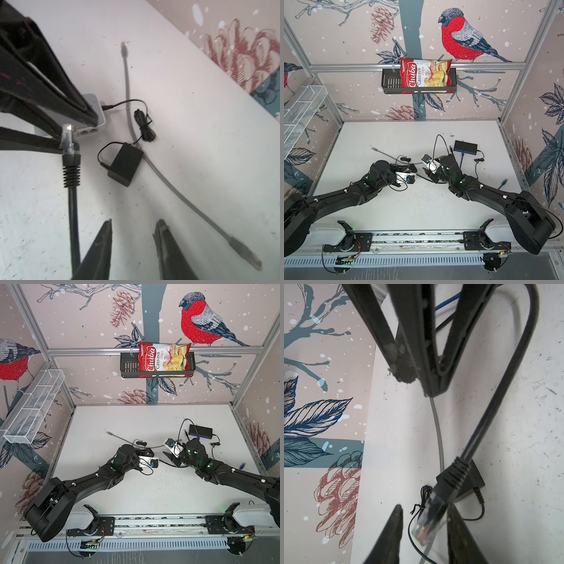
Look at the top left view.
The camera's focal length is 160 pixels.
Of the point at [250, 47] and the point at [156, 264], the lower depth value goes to the point at [156, 264].
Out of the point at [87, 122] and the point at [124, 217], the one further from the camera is the point at [124, 217].
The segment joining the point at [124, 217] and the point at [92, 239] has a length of 4.6 cm.
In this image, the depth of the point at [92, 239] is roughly 19.1 cm.
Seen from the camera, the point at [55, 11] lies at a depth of 41.5 cm.
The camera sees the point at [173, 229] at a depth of 21.9 cm.
